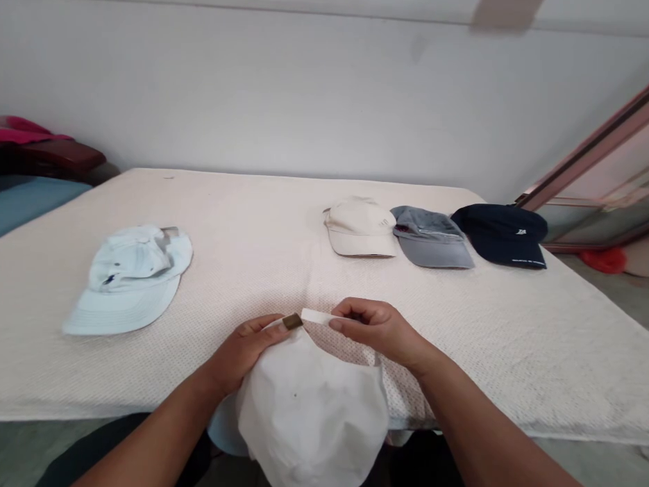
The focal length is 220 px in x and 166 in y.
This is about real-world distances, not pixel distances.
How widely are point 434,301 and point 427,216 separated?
347 mm

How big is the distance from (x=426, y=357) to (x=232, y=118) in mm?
872

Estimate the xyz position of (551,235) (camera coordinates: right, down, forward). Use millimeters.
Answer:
(1147, -57, 1236)

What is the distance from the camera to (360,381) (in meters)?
0.231

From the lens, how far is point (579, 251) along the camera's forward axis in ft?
4.390

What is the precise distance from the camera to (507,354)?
14.88 inches

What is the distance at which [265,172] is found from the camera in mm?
789

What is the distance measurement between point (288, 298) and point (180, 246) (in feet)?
0.946

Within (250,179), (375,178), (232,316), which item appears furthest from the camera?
(375,178)

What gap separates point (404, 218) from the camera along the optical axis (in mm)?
620

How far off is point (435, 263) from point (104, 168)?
1.044 meters

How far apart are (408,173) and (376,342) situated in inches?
32.22

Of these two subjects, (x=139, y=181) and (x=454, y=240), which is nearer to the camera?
(x=454, y=240)

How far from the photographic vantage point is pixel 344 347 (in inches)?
13.52

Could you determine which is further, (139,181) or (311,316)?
(139,181)

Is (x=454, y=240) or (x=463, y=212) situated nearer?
(x=454, y=240)

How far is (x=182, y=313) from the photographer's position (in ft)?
1.137

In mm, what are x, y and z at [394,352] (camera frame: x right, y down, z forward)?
(70, 148, 229)

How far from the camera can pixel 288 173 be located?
798 mm

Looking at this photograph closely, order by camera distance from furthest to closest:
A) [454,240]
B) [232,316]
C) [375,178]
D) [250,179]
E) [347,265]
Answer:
1. [375,178]
2. [250,179]
3. [454,240]
4. [347,265]
5. [232,316]

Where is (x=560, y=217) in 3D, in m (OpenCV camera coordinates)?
(1.125, -0.167, 1.169)

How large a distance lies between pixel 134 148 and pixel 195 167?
21.5 centimetres

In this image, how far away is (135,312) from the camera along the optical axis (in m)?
0.315
